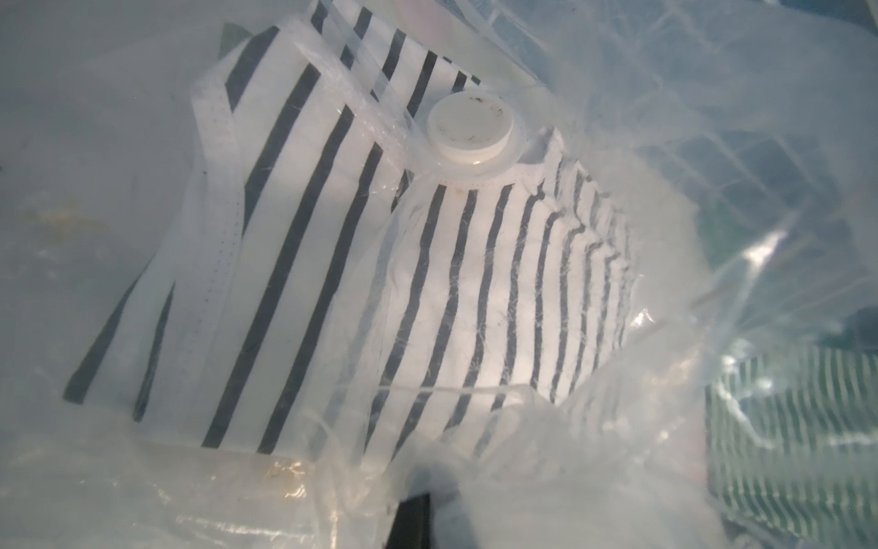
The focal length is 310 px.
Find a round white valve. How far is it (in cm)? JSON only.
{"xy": [471, 119], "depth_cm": 16.4}
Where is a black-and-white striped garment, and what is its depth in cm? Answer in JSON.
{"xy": [483, 282], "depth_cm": 16.7}
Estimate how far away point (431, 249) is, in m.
0.159
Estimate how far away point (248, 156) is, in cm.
12.4
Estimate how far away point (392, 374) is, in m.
0.147
